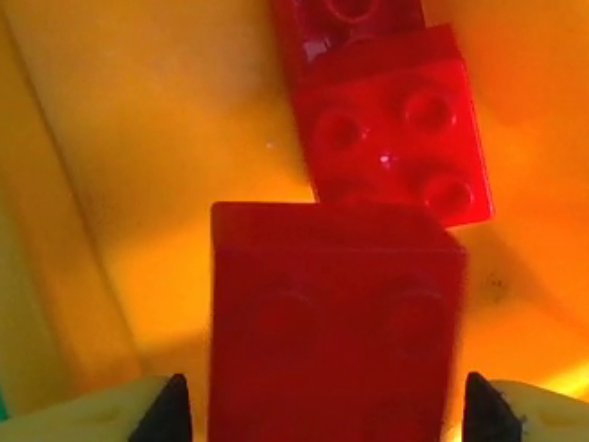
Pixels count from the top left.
the point at (307, 90) distance to camera (cm): 13
depth to the point at (263, 371) (cm): 9
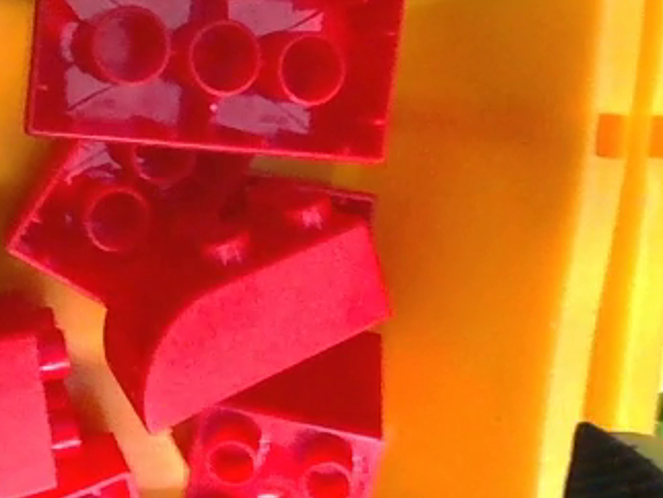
the point at (19, 326) distance to camera (cm): 15
depth to the point at (355, 101) (cm): 14
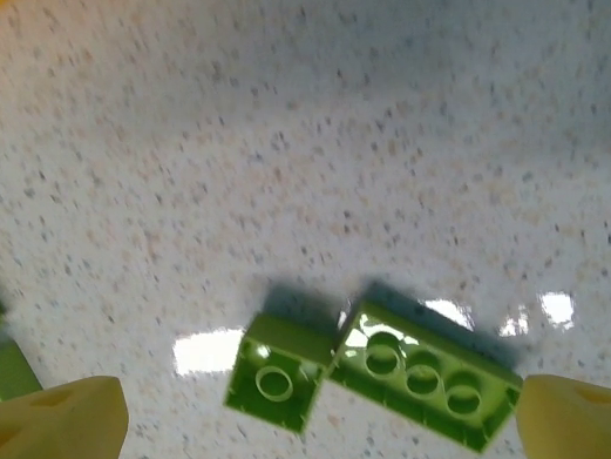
the point at (72, 150) distance to camera (cm): 18
depth to the point at (160, 262) (cm): 18
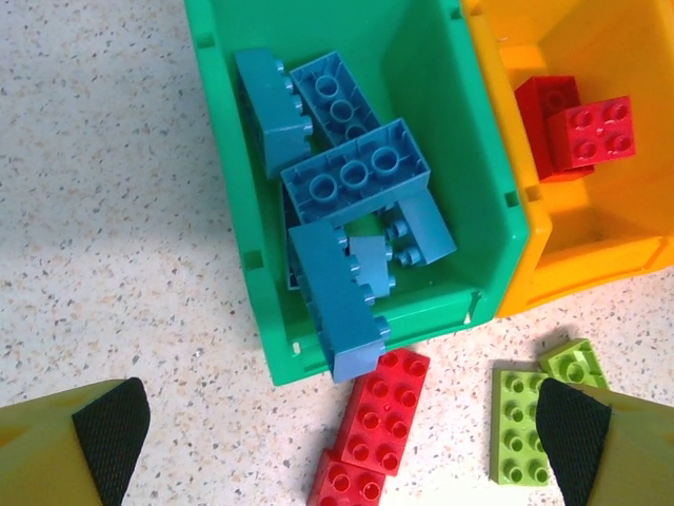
the point at (50, 287) distance to camera (cm): 21
depth to the point at (497, 265) (cm): 19
